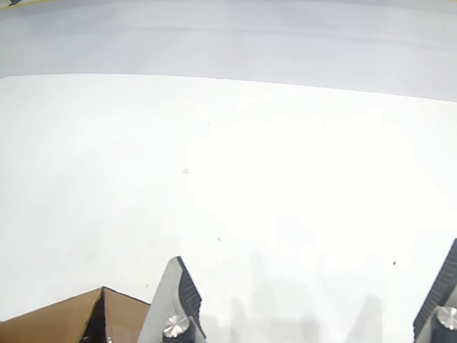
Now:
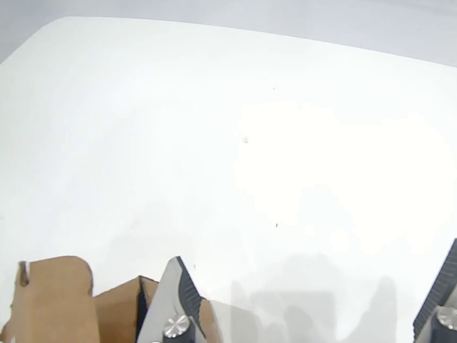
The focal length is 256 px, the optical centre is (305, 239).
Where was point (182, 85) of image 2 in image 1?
[124, 129]
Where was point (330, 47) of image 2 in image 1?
[253, 85]
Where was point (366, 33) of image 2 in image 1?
[301, 66]
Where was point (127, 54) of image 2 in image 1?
[70, 106]
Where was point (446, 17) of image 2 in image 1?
[370, 45]
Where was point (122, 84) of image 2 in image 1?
[67, 134]
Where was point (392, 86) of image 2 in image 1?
[307, 113]
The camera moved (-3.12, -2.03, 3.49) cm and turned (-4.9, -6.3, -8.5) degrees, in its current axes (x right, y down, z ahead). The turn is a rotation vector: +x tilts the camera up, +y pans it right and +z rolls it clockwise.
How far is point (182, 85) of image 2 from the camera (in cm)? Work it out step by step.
In image 1: (124, 129)
Lens distortion: too large to triangulate
Estimated depth ≈ 30.5 cm
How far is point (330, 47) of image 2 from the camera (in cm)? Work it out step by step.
In image 1: (253, 85)
Lens distortion: small
Corrected for the turn = (253, 85) rotated by (4.9, 6.3, 8.5) degrees = (305, 51)
Shift in x = 305 - 330 = -25 px
Pixels from centre = 305 - 305 = 0 px
Depth = (focal length · move right - pixels from centre · move ahead) / shift = (256 · (-3.12) - 0 · 3.49) / (-25) = (-798.72 - 0) / (-25) = -798.72 / (-25) = 31.9 cm
